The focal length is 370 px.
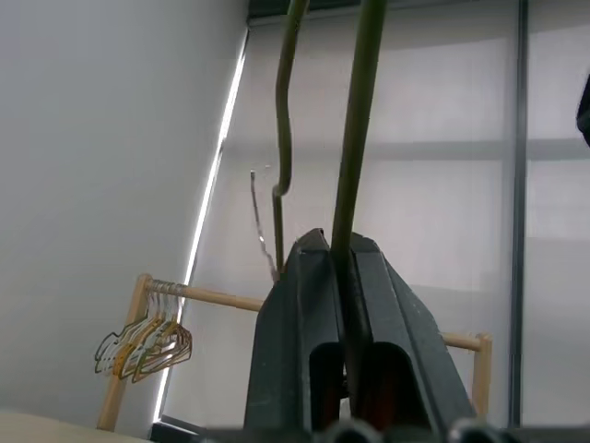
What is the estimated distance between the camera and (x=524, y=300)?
39.55 inches

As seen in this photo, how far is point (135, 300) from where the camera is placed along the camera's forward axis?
82.8 cm

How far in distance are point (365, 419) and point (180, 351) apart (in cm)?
92.5

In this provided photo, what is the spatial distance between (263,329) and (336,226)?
26 mm

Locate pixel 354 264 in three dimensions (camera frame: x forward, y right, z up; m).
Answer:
(0.076, 0.012, -0.009)

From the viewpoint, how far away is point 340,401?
6.7 centimetres

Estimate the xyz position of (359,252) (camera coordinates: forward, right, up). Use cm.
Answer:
(7.8, 1.4, -0.6)

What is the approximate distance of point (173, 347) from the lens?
87.3cm

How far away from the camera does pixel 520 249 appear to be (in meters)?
1.031

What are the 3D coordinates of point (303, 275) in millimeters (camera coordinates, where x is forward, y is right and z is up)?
(71, 2, -10)

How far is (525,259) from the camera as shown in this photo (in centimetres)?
102.3

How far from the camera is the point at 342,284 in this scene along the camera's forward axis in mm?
75

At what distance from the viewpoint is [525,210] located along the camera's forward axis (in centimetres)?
104.7

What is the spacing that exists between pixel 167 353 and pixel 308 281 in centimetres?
86.7

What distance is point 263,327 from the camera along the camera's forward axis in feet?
0.220

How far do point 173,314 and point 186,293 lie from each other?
6.0 cm
